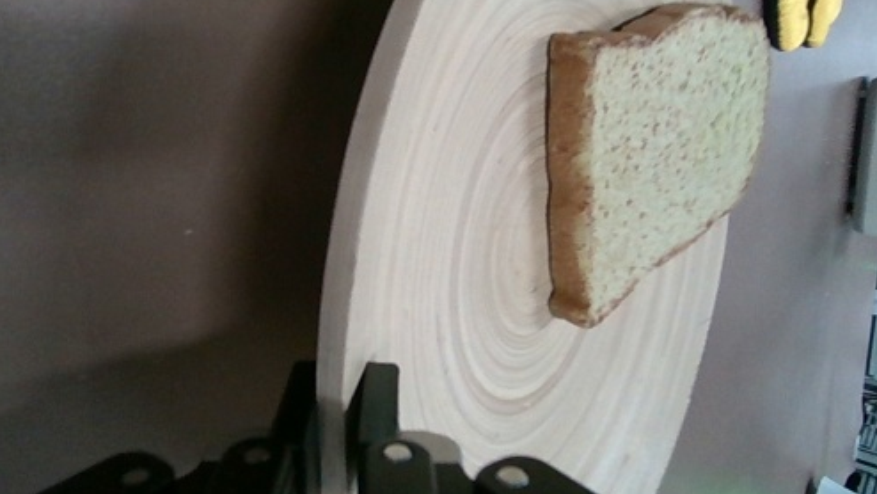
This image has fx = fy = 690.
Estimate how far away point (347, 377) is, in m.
0.140
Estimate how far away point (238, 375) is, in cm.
18.4
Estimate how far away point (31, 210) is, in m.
0.139
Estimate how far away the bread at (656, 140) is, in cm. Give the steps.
True size ≈ 10.8 cm
Edge pixels: (656, 7), (656, 265)
Apparent size = 265 − 7 = 258 px
Depth = focal length × true size / apparent size = 690 × 10.8 / 258 = 28.9 cm
